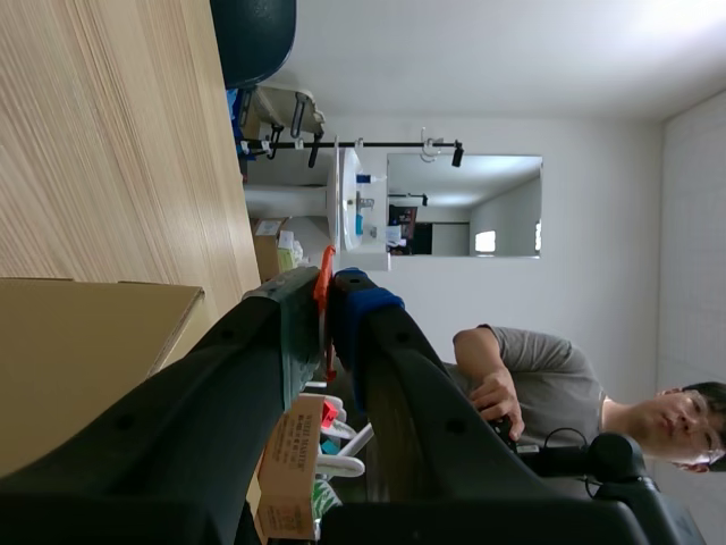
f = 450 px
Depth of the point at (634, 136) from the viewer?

2.499 m from the camera.

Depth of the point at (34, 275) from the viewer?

0.228 m from the camera.

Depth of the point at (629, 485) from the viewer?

0.825 m from the camera.

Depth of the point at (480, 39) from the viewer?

1.724 m from the camera.

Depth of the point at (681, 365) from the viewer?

2.341 m from the camera.

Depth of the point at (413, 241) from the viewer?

2.802 m from the camera.

